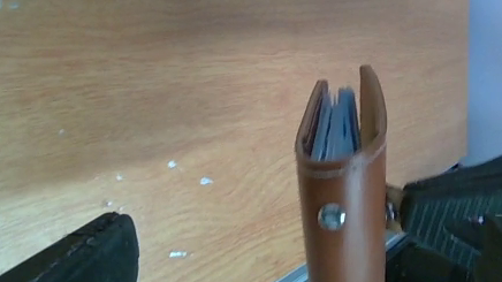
Input: Left or right: which way must the jaws travel to line up with the brown card holder near [345, 244]?
Output: Right
Input: From where this photo was taken, how far away is the brown card holder near [345, 244]? A rough figure will do.
Output: 12 centimetres
Input: From the gripper's perspective, how far above or below its aim is the brown card holder near [345, 244]? A rough figure will do.
Output: Down by 2 centimetres
